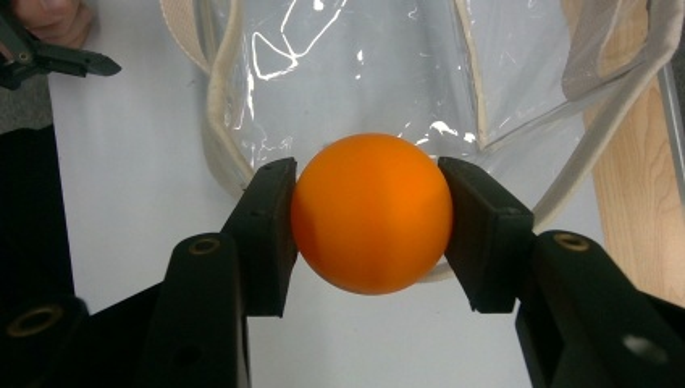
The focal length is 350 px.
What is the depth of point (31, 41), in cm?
22.3
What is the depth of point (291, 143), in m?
0.329
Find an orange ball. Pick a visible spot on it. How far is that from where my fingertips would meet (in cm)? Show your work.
Where the fingertips would meet: at (369, 214), depth ≈ 11.2 cm
Orange ball: at (372, 201), depth ≈ 8.5 cm
Ahead = object depth − fingertip depth = 8.5 − 11.2 = -2.7 cm
Right of the fingertips ≈ -0.1 cm
Down from the fingertips ≈ -0.5 cm
Straight-line distance = √(ahead² + right² + down²) = √((-2.7)² + (-0.1)² + (-0.5)²) = 2.7 cm
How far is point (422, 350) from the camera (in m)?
0.324
